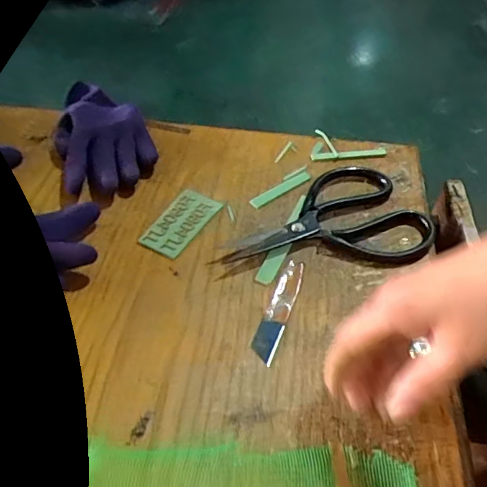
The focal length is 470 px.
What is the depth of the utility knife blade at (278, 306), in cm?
36.2
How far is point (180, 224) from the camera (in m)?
0.420
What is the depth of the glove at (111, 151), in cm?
49.3
